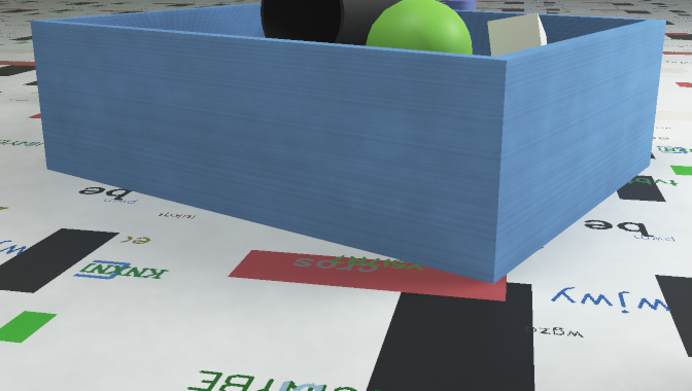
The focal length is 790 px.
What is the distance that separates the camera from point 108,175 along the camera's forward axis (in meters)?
0.600

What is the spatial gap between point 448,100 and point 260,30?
17.29 inches

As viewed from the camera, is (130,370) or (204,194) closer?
(130,370)

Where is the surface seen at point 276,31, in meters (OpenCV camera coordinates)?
(-0.058, -0.138, 0.658)

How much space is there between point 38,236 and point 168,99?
0.124 metres

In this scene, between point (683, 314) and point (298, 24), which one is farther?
point (298, 24)

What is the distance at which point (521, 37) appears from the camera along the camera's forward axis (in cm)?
52.7

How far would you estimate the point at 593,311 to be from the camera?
0.392 m

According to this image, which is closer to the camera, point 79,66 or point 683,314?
point 683,314

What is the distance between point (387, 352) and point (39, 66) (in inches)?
16.12

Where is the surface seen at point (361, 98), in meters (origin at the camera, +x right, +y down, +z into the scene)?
(0.009, -0.055, 0.445)

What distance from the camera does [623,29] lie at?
54.4cm

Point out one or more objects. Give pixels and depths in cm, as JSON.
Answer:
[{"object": "block", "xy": [516, 34], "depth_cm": 52.8}, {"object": "mug", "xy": [315, 0], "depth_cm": 69.8}]

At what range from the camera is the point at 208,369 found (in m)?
0.337

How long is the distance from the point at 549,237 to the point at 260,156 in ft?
0.616

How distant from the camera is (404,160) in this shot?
0.438 meters

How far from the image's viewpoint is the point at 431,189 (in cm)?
43.2

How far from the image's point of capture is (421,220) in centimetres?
44.1
